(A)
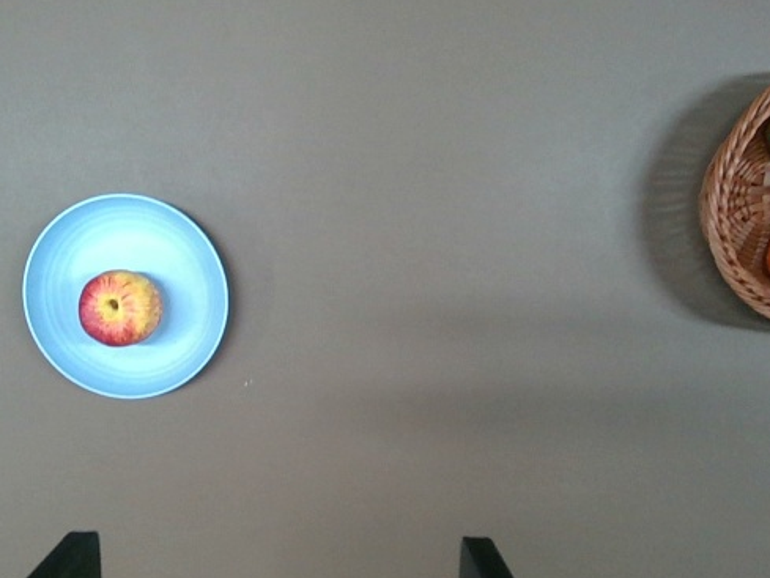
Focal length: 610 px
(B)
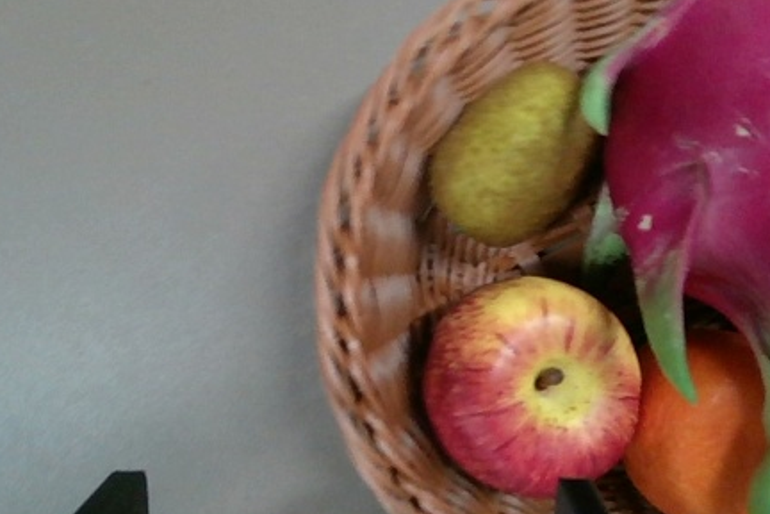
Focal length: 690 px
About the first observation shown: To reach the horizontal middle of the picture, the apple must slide right.
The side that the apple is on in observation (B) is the right.
